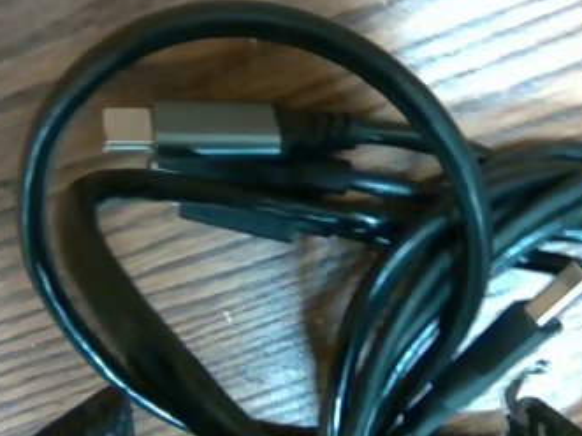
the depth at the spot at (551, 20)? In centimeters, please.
10.1
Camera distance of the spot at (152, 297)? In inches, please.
4.9
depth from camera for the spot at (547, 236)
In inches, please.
3.9
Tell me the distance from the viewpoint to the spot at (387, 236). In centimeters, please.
10.6
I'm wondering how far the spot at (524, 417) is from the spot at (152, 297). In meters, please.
0.077
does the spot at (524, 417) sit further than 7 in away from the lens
no
